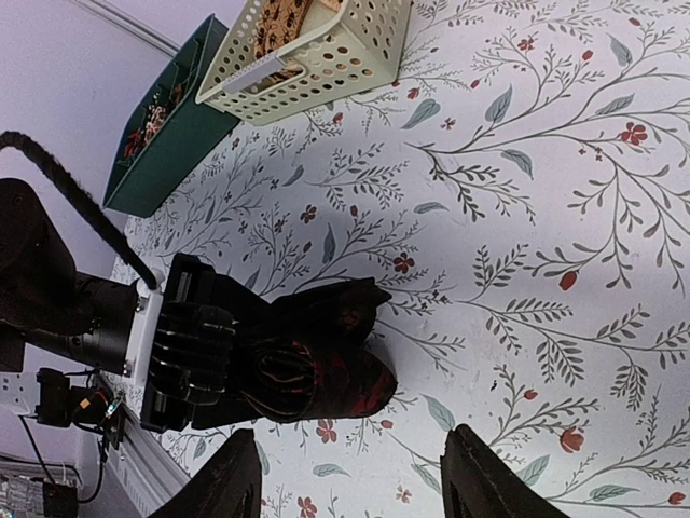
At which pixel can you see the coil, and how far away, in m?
(343, 382), 0.180 m

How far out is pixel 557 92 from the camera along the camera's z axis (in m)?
0.190

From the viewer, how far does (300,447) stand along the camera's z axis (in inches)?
9.37

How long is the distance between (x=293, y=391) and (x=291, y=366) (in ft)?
0.043

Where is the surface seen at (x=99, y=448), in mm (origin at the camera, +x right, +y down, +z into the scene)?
(-443, 343, 493)

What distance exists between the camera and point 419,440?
188mm

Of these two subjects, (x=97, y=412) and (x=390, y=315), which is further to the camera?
(x=97, y=412)

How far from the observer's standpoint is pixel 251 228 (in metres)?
0.349

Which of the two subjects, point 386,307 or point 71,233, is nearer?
point 386,307

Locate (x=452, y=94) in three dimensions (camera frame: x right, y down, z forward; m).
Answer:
(0.076, -0.117, 0.242)

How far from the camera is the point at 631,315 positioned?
0.138 metres

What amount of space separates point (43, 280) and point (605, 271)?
0.894 feet

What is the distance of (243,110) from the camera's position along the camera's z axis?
1.179ft

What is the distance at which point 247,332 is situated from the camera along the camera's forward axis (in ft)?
0.618

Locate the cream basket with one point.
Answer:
(356, 43)

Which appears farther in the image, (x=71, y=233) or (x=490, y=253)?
(x=71, y=233)

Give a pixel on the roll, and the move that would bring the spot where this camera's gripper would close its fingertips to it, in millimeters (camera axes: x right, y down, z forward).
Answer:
(323,372), offset (-13, 4, 80)

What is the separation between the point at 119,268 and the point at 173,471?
43.8 cm

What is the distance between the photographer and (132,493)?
0.384m

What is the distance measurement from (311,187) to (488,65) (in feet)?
0.574
